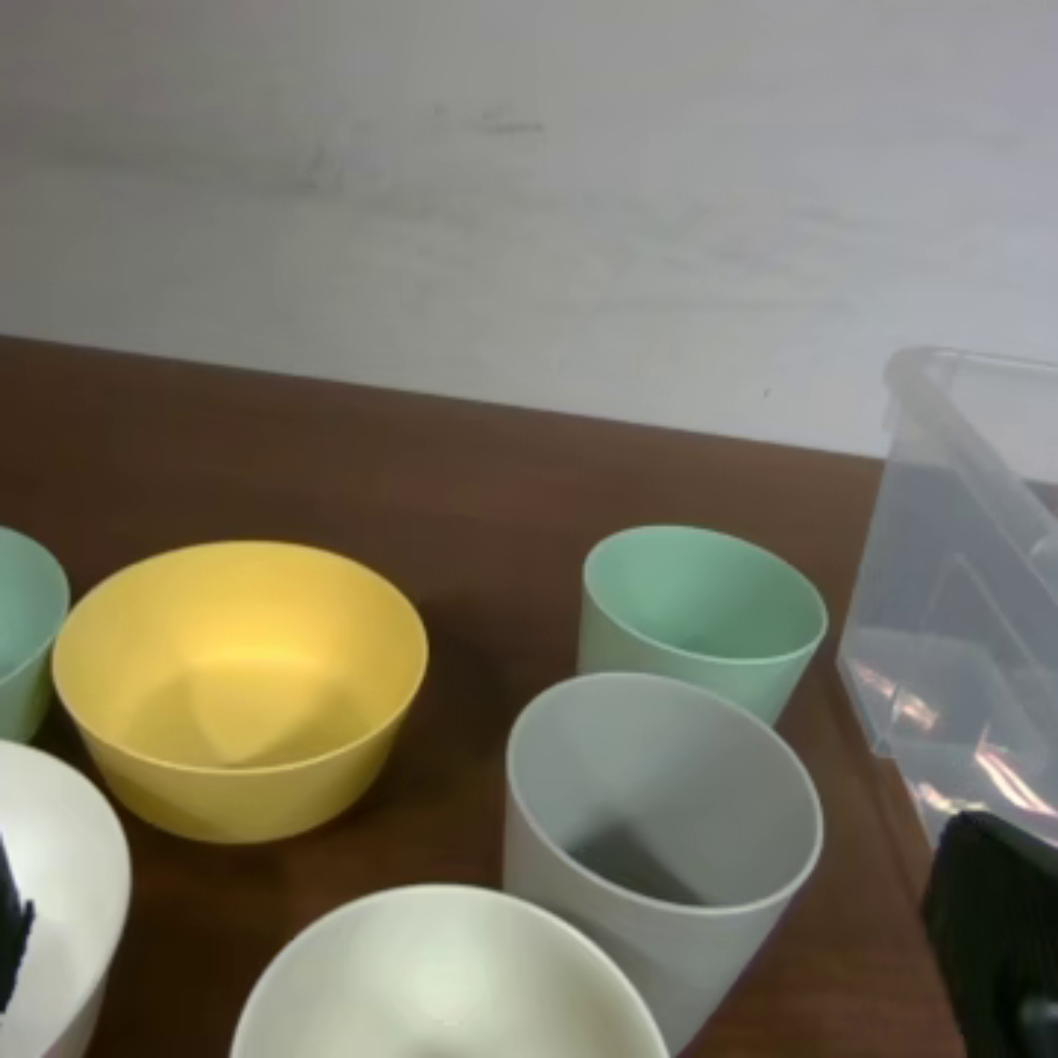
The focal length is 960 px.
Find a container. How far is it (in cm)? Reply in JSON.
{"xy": [242, 650], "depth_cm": 36.9}
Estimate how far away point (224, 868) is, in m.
0.292
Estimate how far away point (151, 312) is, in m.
0.615
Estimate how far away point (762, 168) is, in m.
0.539
